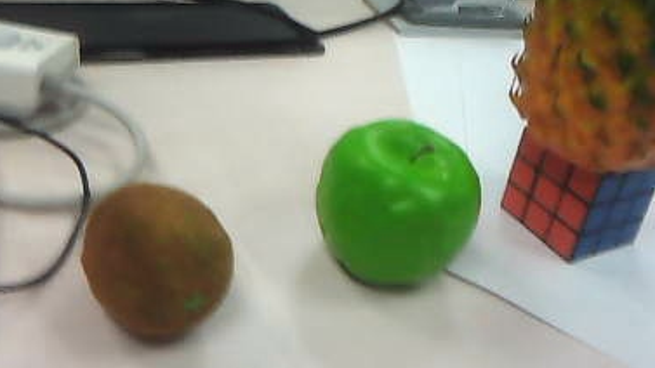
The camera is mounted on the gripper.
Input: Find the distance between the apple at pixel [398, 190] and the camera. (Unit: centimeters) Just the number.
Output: 35.7
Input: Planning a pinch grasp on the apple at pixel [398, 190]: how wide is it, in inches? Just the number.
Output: 3.1
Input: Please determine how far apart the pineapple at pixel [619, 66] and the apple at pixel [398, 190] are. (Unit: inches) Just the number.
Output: 4.8
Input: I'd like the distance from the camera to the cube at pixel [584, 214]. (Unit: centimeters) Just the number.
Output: 42.3
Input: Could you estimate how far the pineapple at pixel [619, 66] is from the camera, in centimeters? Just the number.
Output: 37.6
